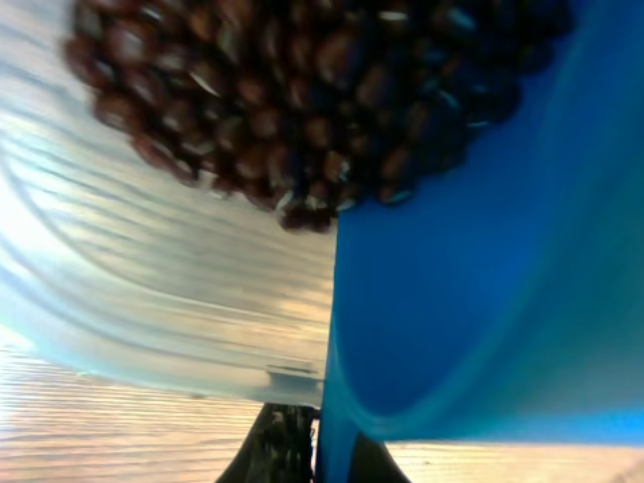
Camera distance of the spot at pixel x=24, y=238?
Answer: about 12.3 centimetres
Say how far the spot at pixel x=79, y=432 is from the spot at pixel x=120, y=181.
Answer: about 12.9 centimetres
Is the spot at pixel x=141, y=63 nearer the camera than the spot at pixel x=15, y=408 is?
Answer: yes
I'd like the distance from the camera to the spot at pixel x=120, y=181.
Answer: about 11.9 centimetres
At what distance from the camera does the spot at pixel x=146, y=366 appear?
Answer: about 17.0 centimetres
